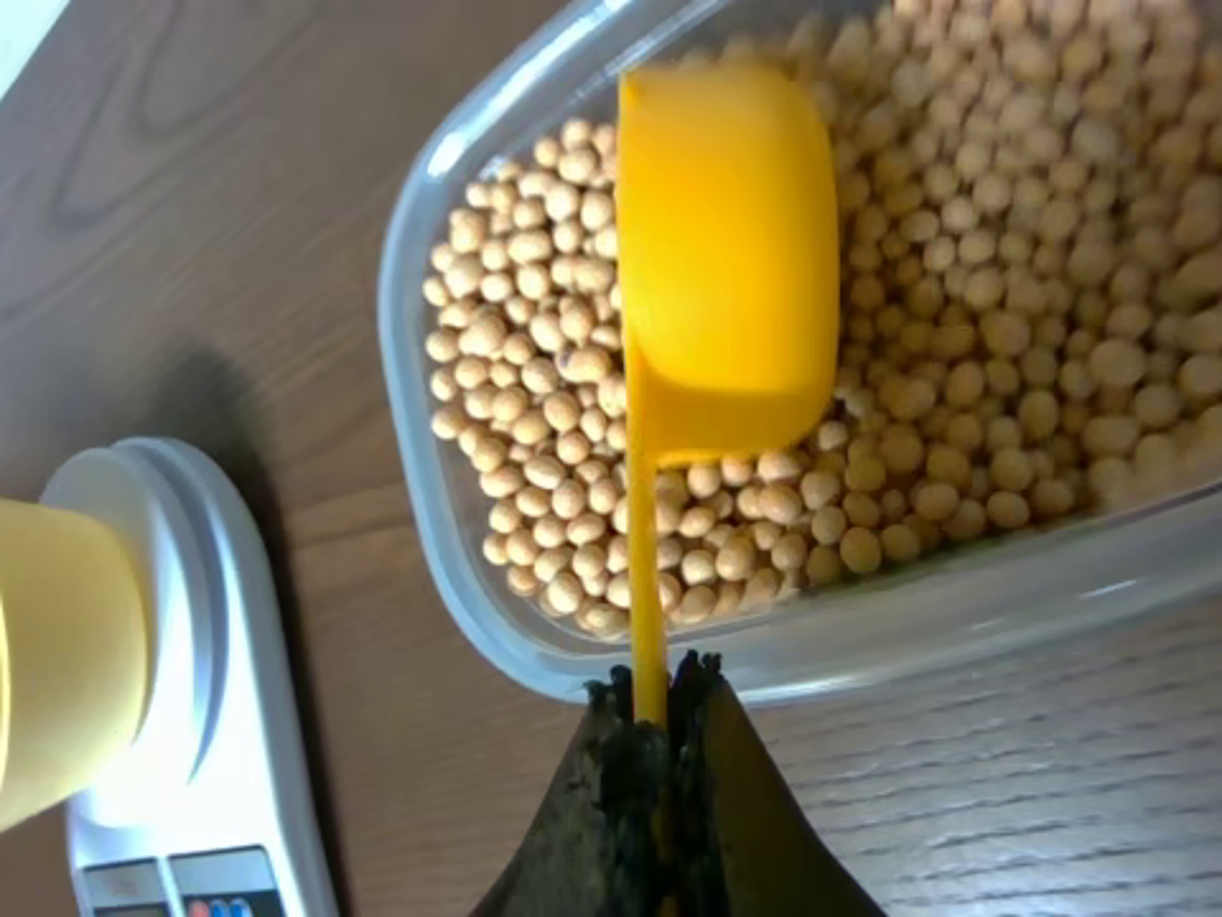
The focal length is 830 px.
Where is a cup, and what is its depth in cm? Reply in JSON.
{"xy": [16, 607], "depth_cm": 24.4}
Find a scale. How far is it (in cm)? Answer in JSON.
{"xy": [197, 844], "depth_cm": 29.3}
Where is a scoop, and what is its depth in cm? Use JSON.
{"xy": [729, 212], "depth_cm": 11.1}
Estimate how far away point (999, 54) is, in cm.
13.2
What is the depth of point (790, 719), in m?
0.194
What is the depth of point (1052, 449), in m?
0.127
